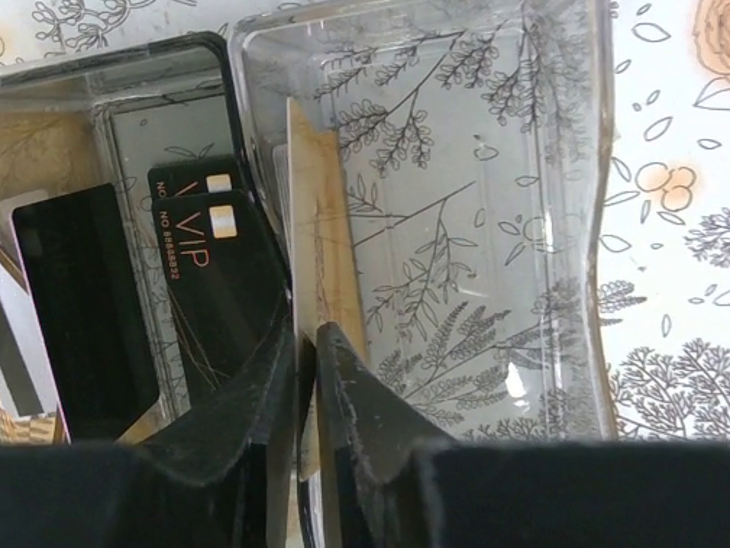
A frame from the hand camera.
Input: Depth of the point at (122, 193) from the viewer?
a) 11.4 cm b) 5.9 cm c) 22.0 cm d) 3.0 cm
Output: c
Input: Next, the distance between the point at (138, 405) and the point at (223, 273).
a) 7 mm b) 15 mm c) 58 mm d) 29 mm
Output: c
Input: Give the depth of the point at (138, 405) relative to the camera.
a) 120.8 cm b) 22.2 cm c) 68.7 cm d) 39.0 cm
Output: b
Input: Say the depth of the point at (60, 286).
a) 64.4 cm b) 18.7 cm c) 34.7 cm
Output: b
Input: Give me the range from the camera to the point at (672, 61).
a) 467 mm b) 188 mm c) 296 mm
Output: b
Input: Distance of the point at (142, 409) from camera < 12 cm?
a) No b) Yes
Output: a
